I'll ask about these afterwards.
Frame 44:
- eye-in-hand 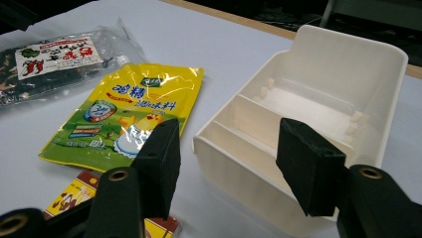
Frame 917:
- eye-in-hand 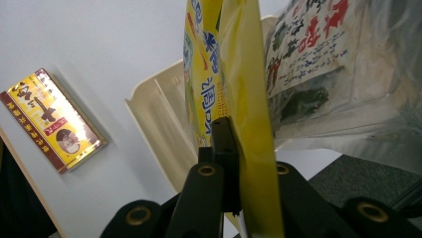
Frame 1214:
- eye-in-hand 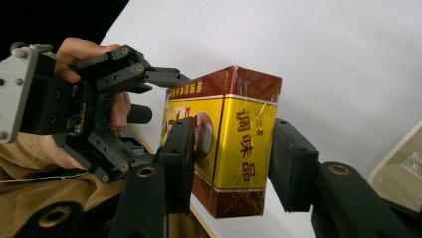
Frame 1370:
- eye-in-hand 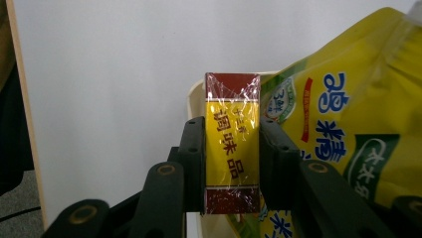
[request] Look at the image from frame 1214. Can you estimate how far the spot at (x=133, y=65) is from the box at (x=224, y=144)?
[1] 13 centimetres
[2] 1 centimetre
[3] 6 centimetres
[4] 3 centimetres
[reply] 1
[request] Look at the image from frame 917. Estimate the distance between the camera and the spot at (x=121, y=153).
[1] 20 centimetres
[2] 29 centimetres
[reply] 2
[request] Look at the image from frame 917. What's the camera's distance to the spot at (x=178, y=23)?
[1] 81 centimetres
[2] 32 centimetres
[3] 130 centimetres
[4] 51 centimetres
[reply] 2
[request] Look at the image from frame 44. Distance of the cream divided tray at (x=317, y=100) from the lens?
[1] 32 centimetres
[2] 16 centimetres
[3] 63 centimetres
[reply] 1
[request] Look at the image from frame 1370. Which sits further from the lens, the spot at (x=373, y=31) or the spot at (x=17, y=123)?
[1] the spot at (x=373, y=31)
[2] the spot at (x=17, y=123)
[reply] 2
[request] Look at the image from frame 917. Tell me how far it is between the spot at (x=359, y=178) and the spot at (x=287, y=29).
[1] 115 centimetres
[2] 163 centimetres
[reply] 1
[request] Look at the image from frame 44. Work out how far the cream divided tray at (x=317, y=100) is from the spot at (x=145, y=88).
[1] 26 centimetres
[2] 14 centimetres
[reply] 1
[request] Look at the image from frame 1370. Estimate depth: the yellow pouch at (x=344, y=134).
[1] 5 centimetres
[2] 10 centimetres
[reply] 2
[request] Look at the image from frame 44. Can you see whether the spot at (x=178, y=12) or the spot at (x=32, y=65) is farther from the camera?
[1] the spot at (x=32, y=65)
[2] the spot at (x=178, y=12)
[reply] 2
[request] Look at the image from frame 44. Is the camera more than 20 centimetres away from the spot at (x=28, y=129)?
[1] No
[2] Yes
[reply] 2
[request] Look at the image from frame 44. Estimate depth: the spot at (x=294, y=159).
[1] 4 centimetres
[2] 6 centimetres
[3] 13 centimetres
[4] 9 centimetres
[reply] 4
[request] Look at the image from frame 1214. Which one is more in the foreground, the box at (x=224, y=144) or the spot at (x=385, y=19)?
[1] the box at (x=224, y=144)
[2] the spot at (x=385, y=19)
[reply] 1
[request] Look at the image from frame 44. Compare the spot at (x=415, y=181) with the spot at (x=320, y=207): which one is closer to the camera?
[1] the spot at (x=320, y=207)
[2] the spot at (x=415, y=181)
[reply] 1
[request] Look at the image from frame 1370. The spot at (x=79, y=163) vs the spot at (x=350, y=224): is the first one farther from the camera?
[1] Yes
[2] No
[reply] 1
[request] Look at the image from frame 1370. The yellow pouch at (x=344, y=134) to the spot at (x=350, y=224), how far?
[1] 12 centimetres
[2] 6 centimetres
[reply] 2
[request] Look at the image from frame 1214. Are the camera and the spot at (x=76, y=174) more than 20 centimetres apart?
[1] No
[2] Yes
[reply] 2
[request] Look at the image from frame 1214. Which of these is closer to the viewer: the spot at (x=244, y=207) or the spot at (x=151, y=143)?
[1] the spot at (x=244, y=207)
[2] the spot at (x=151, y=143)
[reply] 1
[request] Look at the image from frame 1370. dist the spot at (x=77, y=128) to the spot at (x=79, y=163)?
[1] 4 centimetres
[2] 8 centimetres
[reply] 1
